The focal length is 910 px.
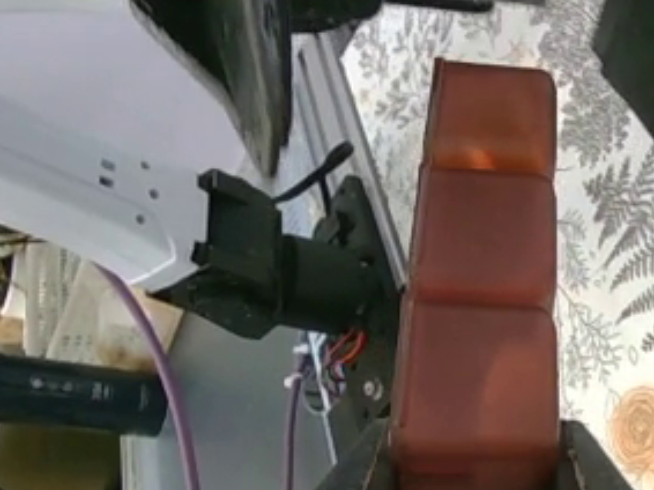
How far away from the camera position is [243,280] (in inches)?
22.17

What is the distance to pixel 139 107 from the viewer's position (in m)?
0.886

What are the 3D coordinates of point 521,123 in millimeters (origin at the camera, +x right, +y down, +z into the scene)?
(34, -21, 157)

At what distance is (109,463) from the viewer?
8.556 feet

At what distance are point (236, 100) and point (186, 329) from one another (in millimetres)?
831

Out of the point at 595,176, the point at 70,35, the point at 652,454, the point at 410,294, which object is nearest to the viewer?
the point at 410,294

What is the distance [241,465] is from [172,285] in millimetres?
288

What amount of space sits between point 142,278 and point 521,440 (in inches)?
17.63

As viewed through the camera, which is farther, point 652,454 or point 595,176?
point 595,176

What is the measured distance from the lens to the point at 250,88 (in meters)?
0.171

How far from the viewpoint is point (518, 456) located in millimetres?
115

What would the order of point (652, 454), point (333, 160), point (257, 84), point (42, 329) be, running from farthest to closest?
point (42, 329), point (333, 160), point (652, 454), point (257, 84)

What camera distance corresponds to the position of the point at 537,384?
0.121 m

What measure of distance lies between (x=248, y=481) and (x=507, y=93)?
651 millimetres

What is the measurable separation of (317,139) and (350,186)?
0.111 m

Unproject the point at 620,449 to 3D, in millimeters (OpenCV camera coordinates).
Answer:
(135, 94, 398)

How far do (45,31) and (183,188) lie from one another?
0.344m

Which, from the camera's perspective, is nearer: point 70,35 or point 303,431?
point 303,431

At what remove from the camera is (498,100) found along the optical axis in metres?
0.162

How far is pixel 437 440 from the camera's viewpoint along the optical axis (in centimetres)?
11.7

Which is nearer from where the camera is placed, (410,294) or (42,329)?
(410,294)

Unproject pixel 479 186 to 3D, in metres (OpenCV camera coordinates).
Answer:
(0.025, -0.010, 0.147)

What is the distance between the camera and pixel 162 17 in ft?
0.683
